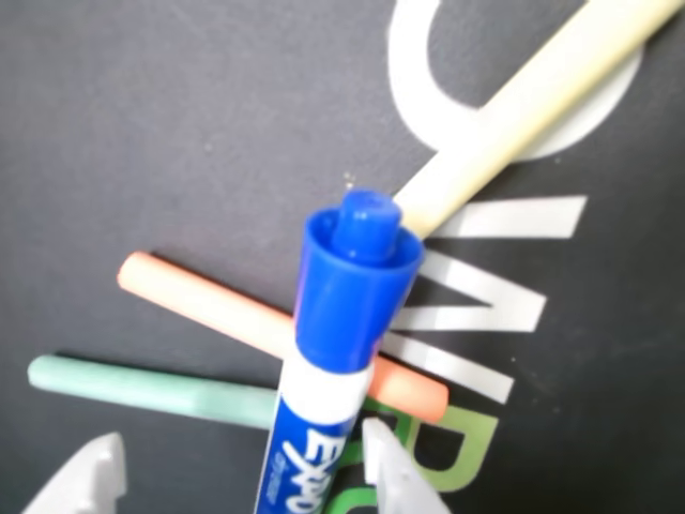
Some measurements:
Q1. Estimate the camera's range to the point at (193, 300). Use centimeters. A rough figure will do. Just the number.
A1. 8

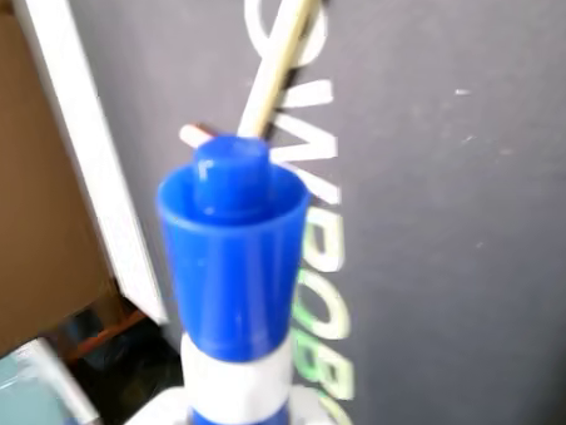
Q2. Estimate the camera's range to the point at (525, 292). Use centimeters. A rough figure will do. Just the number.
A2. 14

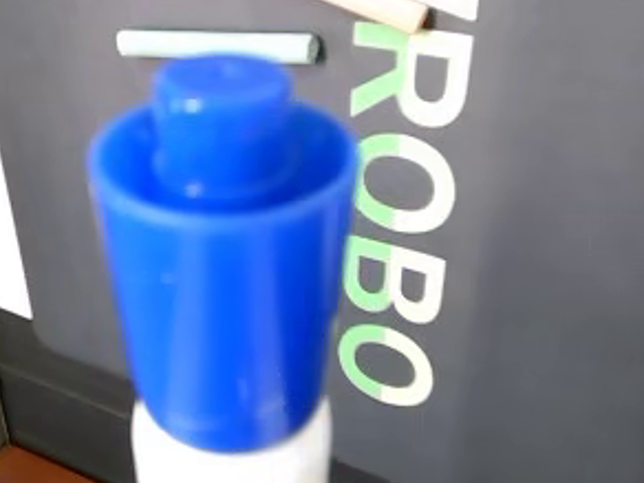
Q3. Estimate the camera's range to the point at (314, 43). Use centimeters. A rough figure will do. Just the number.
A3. 25

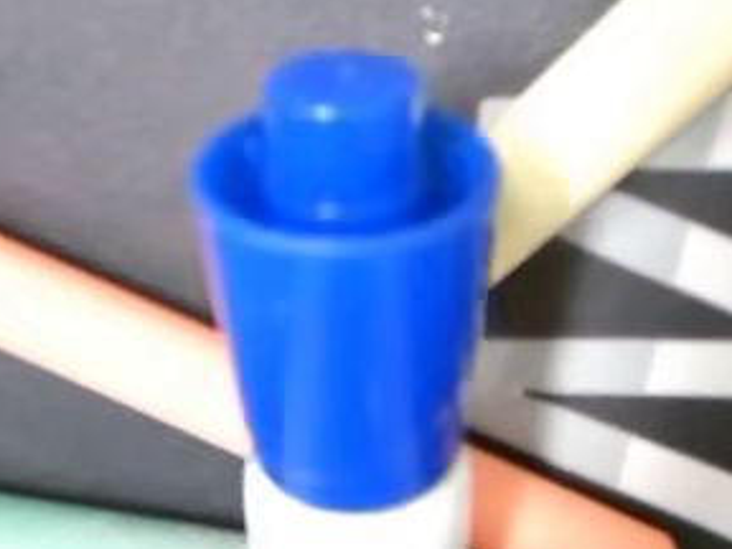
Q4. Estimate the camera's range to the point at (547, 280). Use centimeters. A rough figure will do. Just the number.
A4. 8

